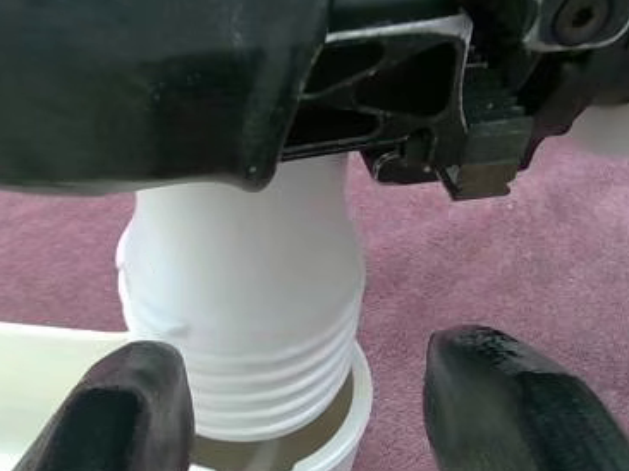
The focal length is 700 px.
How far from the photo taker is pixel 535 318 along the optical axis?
0.221 m

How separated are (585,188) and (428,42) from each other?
0.204 meters

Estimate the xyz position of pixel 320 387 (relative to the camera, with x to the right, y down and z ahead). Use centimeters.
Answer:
(0.1, 3.1, 14.3)

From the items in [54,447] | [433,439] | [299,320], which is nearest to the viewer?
[54,447]

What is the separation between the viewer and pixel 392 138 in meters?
0.094

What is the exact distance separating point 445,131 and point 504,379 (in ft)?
0.104

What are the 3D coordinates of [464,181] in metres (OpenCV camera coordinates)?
(0.020, -0.007, 0.096)

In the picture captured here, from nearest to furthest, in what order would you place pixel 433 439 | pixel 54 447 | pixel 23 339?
pixel 54 447
pixel 433 439
pixel 23 339

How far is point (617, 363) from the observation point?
0.209 meters

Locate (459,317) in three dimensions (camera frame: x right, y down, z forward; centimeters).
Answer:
(4.5, 2.6, 22.2)

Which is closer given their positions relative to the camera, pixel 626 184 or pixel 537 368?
pixel 537 368

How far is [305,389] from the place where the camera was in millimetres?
141

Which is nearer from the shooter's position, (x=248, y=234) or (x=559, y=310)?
(x=248, y=234)

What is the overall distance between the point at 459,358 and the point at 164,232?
56mm

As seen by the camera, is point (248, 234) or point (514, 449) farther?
point (248, 234)

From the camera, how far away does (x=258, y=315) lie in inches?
4.98

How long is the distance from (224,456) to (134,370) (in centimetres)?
6.9

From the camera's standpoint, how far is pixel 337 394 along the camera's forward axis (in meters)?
0.151

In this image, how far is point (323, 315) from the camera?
0.133 metres

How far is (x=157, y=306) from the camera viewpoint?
0.130 metres

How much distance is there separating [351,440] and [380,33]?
9.7 centimetres

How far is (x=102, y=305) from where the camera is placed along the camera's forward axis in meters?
0.223

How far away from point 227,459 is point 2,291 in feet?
0.404
